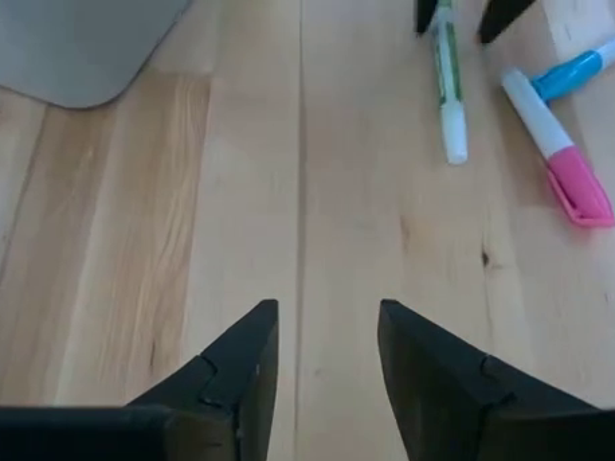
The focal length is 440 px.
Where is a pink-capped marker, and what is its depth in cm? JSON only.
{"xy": [576, 187], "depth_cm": 18.1}
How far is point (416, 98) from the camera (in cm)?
21.0
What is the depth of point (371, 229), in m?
0.18
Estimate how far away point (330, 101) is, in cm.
20.9
